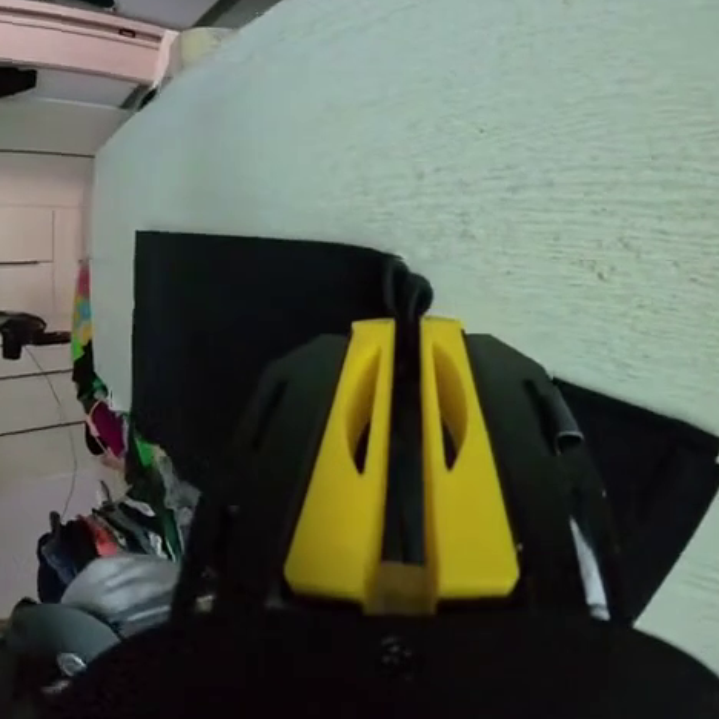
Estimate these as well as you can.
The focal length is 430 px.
Could you estimate how far the spot at (65, 258) is from the camera? A rough figure will do. The spot at (65, 258) sits 2.8 m from the camera.
Could you estimate how far the spot at (60, 160) is from the camera? A rough figure will do. The spot at (60, 160) sits 2.6 m from the camera.
Could you estimate how far the spot at (103, 25) is from the camera? A rough figure will do. The spot at (103, 25) sits 2.0 m from the camera.
Could you estimate how far the spot at (166, 175) is from the camera? A rough figure will do. The spot at (166, 175) sits 0.4 m from the camera.
Could you estimate how far the spot at (126, 77) is from the camera? A rough figure will do. The spot at (126, 77) sits 2.3 m from the camera.
Could you estimate how far the spot at (65, 85) is from the camera? A rough figure will do. The spot at (65, 85) sits 2.2 m from the camera.
So how far is the spot at (103, 25) from the spot at (126, 77)? A rough figure will do. Straight-line distance, the spot at (103, 25) to the spot at (126, 77): 0.4 m.
